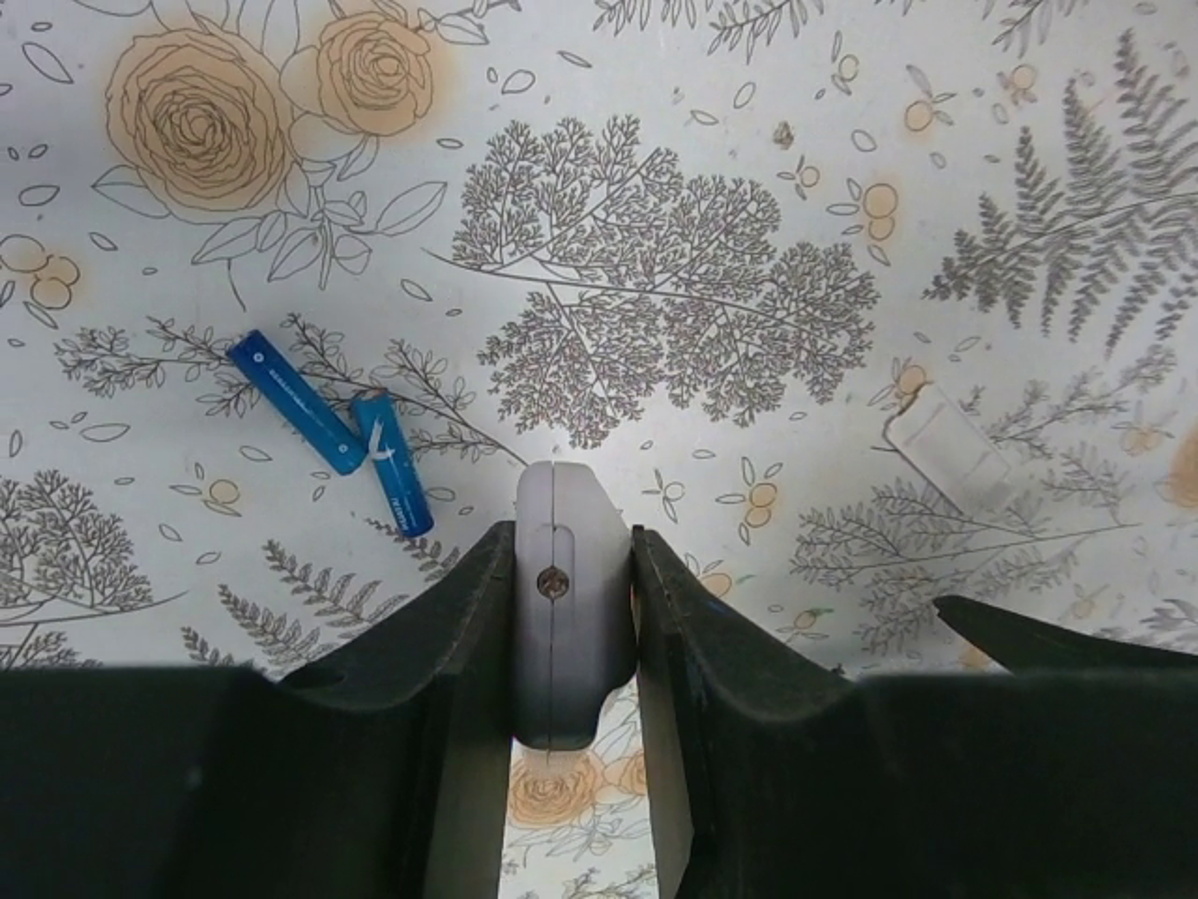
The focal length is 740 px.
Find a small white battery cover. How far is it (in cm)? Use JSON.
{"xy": [933, 435], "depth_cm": 24.6}
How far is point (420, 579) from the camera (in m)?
0.23
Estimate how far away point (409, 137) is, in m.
0.18
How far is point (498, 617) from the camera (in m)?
0.10
